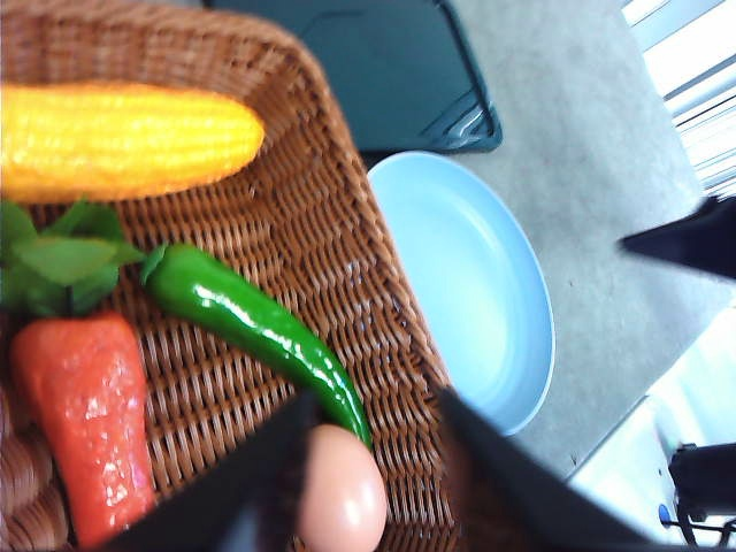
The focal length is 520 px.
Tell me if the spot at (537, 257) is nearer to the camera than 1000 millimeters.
yes

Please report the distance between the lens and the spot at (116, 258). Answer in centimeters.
approx. 18.4 centimeters

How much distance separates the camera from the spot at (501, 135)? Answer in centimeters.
approx. 50.3 centimeters

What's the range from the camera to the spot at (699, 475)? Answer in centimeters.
approx. 53.5 centimeters

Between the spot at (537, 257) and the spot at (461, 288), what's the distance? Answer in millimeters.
approx. 118 millimeters

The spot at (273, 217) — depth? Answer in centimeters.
approx. 29.2 centimeters

